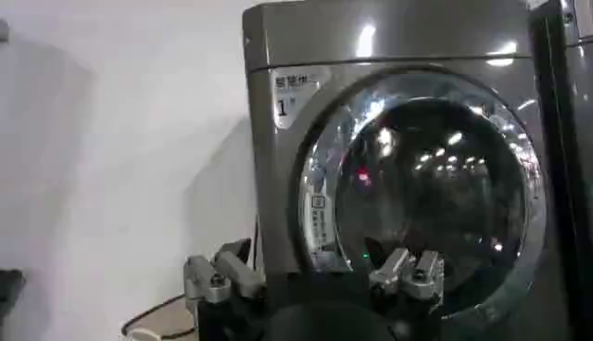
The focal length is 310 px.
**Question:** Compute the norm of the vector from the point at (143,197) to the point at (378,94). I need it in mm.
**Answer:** 1022 mm

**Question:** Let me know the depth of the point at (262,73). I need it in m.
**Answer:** 0.628 m

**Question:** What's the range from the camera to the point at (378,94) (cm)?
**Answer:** 62.4 cm

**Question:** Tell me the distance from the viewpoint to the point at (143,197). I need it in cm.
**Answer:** 122.5 cm

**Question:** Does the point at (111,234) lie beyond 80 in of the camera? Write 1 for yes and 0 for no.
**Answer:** 0

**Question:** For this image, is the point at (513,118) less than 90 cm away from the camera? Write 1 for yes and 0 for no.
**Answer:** 1

